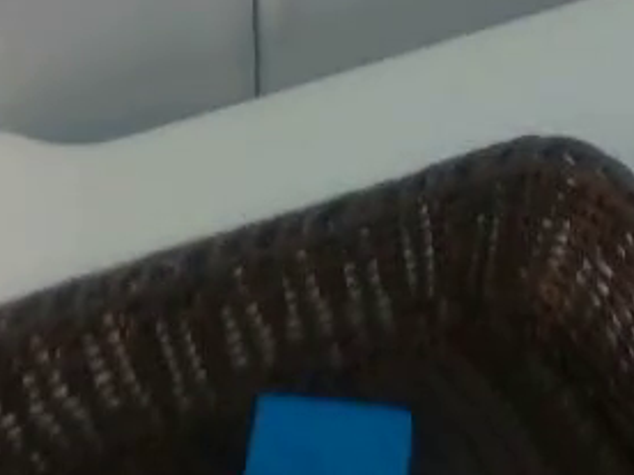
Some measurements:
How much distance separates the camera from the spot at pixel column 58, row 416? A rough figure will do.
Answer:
48 centimetres
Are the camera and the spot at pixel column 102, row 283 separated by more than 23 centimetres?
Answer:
yes
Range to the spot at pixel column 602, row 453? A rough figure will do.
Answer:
49 centimetres
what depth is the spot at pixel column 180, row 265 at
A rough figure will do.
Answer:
47 centimetres
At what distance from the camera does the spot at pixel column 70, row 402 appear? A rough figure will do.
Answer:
48 centimetres
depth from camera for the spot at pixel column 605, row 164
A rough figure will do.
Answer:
51 centimetres
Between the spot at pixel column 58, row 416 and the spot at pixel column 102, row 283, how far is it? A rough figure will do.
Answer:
5 centimetres
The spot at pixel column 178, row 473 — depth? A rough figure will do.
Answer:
48 centimetres
